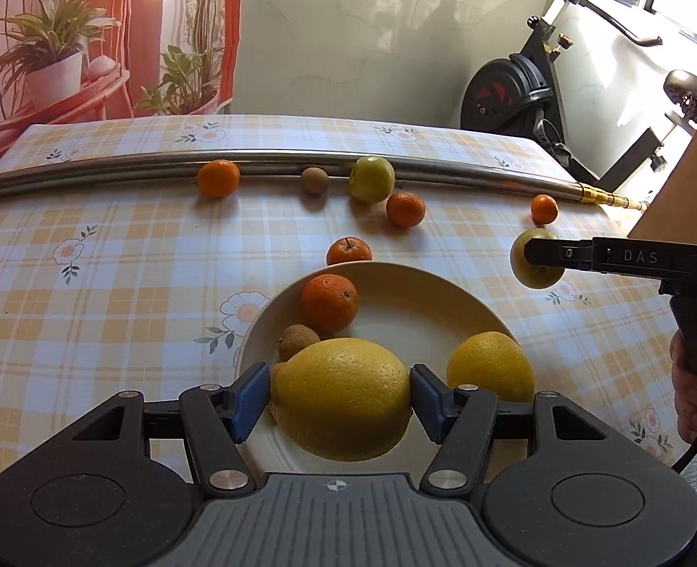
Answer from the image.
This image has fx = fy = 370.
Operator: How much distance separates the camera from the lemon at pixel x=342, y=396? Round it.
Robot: 12 cm or so.
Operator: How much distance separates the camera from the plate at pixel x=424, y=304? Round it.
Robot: 28 cm or so.
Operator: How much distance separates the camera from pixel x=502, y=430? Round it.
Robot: 9 cm or so.
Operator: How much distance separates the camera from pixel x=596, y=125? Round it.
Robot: 105 cm or so.
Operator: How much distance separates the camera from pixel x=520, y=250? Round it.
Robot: 26 cm or so.
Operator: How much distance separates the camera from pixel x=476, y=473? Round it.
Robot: 6 cm or so.
